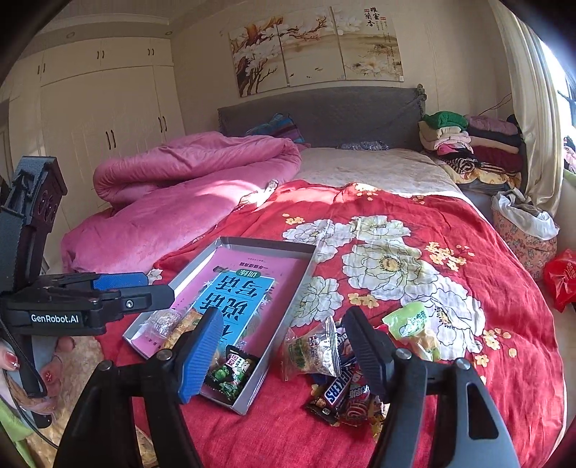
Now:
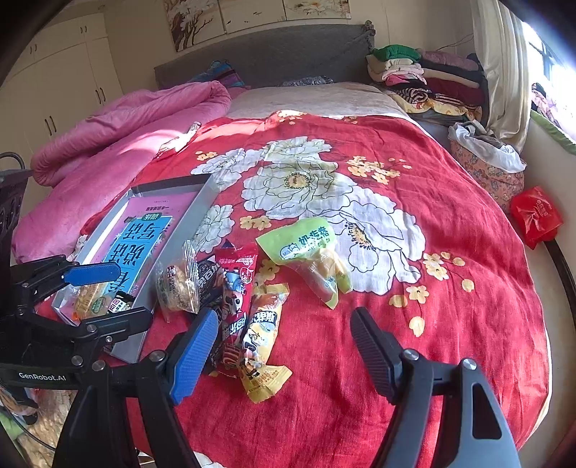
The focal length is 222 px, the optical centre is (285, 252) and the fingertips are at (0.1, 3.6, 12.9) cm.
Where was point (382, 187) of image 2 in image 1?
[456, 274]
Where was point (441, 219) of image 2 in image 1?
[497, 303]
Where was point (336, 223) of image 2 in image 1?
[429, 307]
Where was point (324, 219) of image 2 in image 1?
[421, 304]
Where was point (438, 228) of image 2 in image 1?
[495, 310]
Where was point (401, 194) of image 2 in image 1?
[470, 281]
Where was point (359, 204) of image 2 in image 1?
[443, 291]
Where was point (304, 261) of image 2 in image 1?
[413, 338]
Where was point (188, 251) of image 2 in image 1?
[330, 325]
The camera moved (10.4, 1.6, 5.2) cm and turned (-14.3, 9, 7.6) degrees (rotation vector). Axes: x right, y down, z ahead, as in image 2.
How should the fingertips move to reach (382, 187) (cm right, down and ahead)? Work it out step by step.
In image 1: (456, 274)
Lens distortion: too large to triangulate
Depth by eye ≈ 27.8 cm
Right of the camera ≈ 13.6 cm
Down from the camera ≈ -9.1 cm
Offset = (right, down, depth) - fingertips = (13.6, -9.1, 27.8) - (0.1, 3.6, 12.9) = (13.5, -12.7, 14.9) cm
Would the fingertips close on that exact spot? no
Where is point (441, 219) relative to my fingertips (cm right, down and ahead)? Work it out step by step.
In image 1: (497, 303)
Lens distortion: too large to triangulate
Depth by eye ≈ 21.7 cm
Right of the camera ≈ 18.9 cm
Down from the camera ≈ -3.9 cm
Offset = (right, down, depth) - fingertips = (18.9, -3.9, 21.7) - (0.1, 3.6, 12.9) = (18.8, -7.5, 8.8) cm
Would the fingertips close on that exact spot? no
